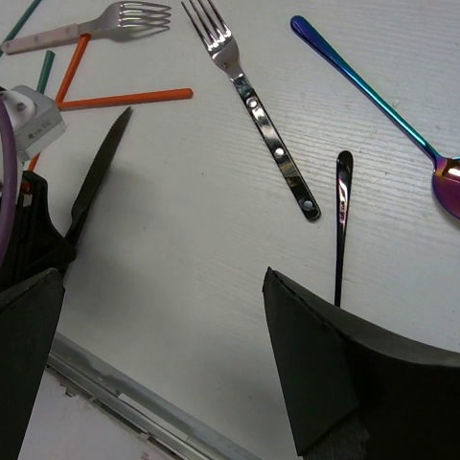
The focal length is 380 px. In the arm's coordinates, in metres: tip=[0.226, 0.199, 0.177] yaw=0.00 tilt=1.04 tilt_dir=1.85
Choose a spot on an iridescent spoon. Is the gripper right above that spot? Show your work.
Iridescent spoon: pixel (458, 177)
Spot straight below the gripper: (260, 273)
Gap right in the image ≈ 0.128 m
Gap up in the image ≈ 0.060 m
Image right, in the arm's axes = (cos(yaw), sin(yaw)) = (cos(0.00), sin(0.00)) = (1.000, 0.000)
Image up, in the arm's axes = (-sin(yaw), cos(yaw)) = (0.000, 1.000)
Move = gap right × image right + gap up × image up = 0.128 × (1.000, 0.000) + 0.060 × (0.000, 1.000) = (0.128, 0.060) m
Target = tip + move = (0.226, 0.199) + (0.128, 0.060) = (0.354, 0.259) m
Distance to move = √(0.128² + 0.060²) = 0.141 m
Lined up (within 0.02 m)? 0.141 ≥ 0.02, so no
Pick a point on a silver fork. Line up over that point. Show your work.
Silver fork: pixel (213, 31)
Spot straight below the gripper: (260, 273)
Gap right in the image ≈ -0.036 m
Gap up in the image ≈ 0.209 m
Image right, in the arm's axes = (cos(yaw), sin(yaw)) = (cos(0.00), sin(0.00)) = (1.000, 0.000)
Image up, in the arm's axes = (-sin(yaw), cos(yaw)) = (0.000, 1.000)
Move = gap right × image right + gap up × image up = -0.036 × (1.000, 0.000) + 0.209 × (0.000, 1.000) = (-0.036, 0.209) m
Target = tip + move = (0.226, 0.199) + (-0.036, 0.209) = (0.190, 0.408) m
Distance to move = √((-0.036)² + 0.209²) = 0.212 m
Already lined up (within 0.02 m)? 0.212 ≥ 0.02, so no
